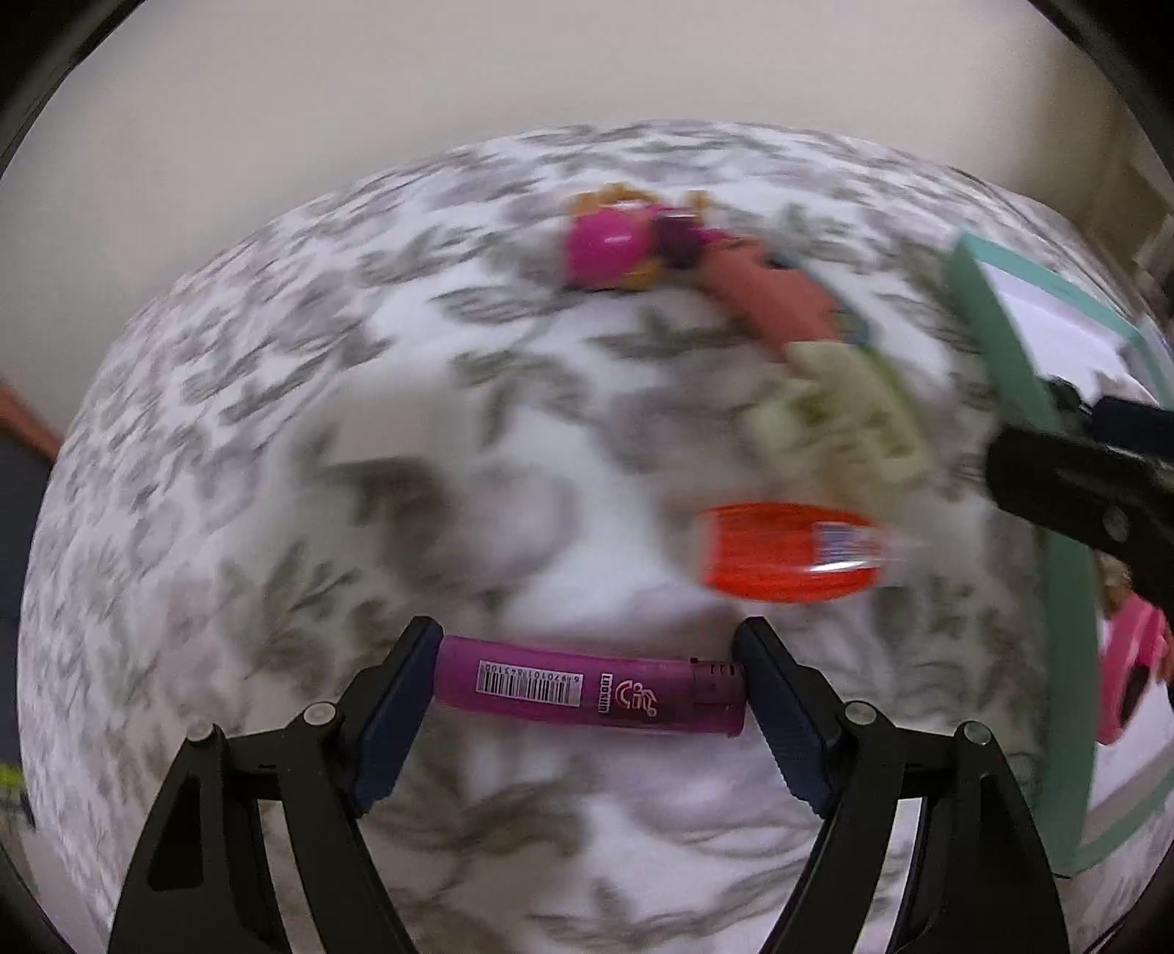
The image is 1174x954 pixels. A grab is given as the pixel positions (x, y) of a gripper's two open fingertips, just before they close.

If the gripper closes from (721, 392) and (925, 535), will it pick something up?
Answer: Yes

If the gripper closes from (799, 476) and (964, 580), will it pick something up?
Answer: No

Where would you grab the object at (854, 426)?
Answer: [[711, 436], [912, 553]]

